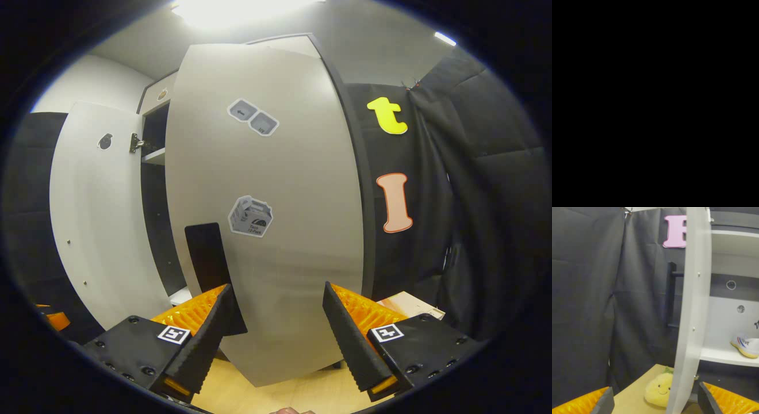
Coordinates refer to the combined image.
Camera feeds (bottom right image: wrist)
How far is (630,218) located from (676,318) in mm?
1044

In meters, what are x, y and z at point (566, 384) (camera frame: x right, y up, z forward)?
(-0.575, -0.546, 0.778)

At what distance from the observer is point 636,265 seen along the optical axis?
1095 millimetres

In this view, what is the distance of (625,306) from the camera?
114.6 centimetres

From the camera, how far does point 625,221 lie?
1.168m

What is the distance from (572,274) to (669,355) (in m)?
0.891

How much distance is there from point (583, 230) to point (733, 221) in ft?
2.930

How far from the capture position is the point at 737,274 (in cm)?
67.3

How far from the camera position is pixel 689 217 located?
0.673 ft

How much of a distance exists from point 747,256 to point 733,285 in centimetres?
18.9

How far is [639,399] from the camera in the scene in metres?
0.685

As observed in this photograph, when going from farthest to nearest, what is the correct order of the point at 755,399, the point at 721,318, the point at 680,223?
the point at 680,223, the point at 721,318, the point at 755,399

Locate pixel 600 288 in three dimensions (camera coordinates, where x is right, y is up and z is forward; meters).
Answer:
(-0.376, 0.175, 1.016)

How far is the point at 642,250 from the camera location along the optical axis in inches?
43.55

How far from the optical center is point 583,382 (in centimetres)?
90.0

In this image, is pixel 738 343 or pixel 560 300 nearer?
pixel 738 343

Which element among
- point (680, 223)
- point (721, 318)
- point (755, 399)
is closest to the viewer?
point (755, 399)

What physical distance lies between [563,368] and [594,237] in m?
1.005

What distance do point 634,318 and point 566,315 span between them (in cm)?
49.7

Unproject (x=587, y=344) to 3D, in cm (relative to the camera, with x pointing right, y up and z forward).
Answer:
(-45.0, -25.7, 93.6)

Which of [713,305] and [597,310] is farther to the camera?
[597,310]

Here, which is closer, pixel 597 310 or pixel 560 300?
pixel 560 300

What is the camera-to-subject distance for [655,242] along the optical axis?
41.91 inches
